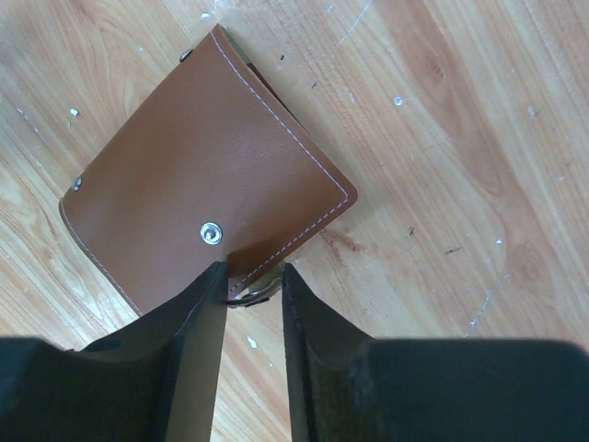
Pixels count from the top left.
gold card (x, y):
Gold card not visible.
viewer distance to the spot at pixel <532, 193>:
15.3cm.
